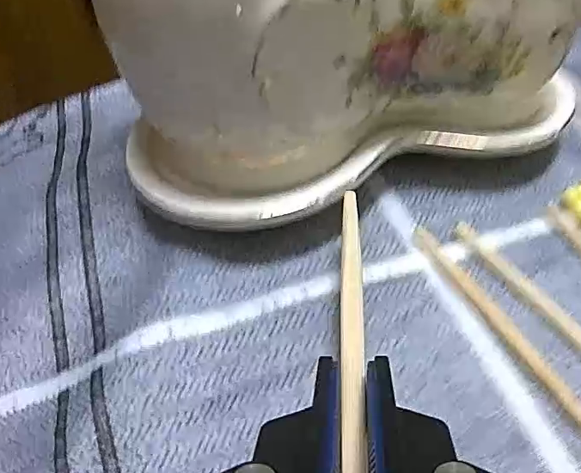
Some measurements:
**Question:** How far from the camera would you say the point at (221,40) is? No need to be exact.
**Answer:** 13 cm

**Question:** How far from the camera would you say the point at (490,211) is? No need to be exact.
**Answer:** 19 cm

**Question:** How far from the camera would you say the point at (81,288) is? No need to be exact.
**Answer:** 18 cm

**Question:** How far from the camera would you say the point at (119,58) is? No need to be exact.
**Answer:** 15 cm

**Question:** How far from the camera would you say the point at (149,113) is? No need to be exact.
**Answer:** 16 cm

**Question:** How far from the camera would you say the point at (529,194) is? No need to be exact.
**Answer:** 19 cm

